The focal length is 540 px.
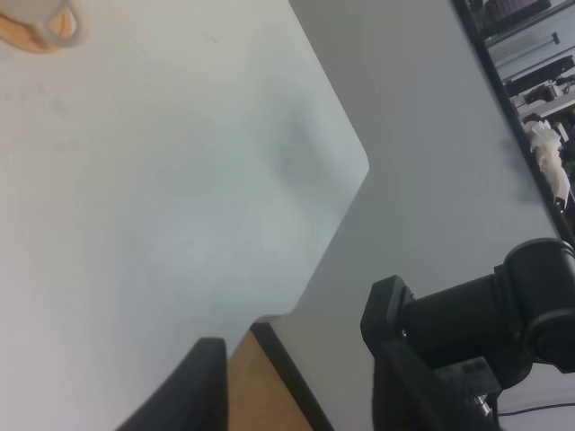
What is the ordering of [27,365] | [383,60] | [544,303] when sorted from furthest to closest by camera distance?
[383,60], [544,303], [27,365]

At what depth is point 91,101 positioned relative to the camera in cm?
31.3

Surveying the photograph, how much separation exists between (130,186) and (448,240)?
79.9 centimetres

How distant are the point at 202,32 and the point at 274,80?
0.11 m

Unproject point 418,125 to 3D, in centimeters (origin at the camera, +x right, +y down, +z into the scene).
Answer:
(23.0, -15.4, 95.8)

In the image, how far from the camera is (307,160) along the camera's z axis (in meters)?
0.55

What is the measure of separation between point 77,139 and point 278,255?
19.2cm

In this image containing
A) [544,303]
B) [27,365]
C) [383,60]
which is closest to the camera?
[27,365]

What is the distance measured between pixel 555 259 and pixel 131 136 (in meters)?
0.36

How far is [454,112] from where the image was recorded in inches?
38.41

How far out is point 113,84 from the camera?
33.6 cm

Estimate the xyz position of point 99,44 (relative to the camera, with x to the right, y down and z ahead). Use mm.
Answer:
(-115, -103, 337)

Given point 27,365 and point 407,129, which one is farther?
point 407,129

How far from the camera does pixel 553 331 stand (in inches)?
16.90

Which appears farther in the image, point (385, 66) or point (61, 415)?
point (385, 66)

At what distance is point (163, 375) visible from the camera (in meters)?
0.29

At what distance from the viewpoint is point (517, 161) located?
39.94 inches

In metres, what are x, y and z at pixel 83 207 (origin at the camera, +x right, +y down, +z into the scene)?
(-0.104, -0.003, 0.280)

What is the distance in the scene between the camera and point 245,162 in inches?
17.35

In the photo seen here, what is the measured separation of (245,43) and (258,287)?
0.809 ft

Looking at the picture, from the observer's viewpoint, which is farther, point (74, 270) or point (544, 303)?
point (544, 303)

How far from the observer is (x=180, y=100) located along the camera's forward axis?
391mm

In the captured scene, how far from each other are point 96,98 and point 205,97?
11.7 cm
